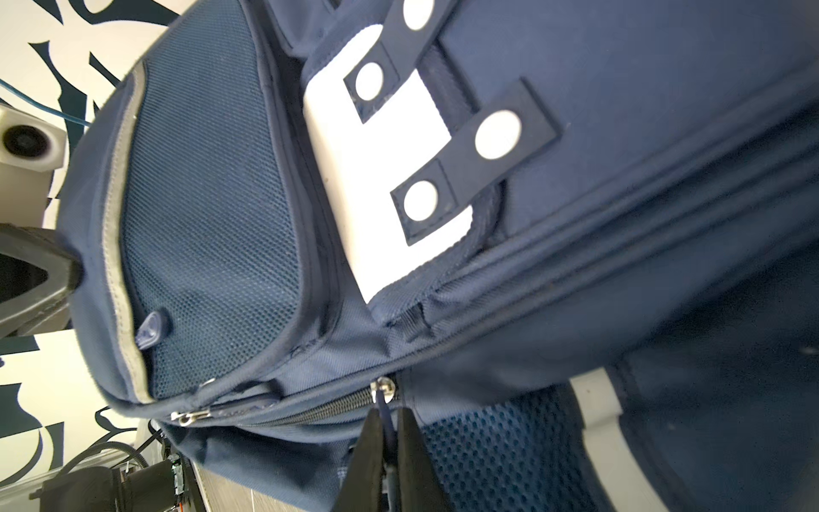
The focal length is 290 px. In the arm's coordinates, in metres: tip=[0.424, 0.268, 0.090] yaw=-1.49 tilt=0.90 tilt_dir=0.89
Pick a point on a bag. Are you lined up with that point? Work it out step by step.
Bag: at (428, 201)
Going straight down, the gripper lands at: (419, 407)
Error right in the image ≈ 0.009 m
Error up in the image ≈ 0.070 m
Image right, in the arm's axes = (cos(yaw), sin(yaw)) = (cos(-1.49), sin(-1.49)) = (0.081, -0.997)
Image up, in the arm's axes = (-sin(yaw), cos(yaw)) = (0.997, 0.081)
Move = error right × image right + error up × image up = 0.009 × (0.081, -0.997) + 0.070 × (0.997, 0.081) = (0.071, -0.003) m
Goal = tip + move = (0.424, 0.268) + (0.071, -0.003) = (0.495, 0.265) m
Distance to move = √(0.071² + (-0.003)²) = 0.071 m
Lined up (within 0.02 m)? 0.071 ≥ 0.02, so no
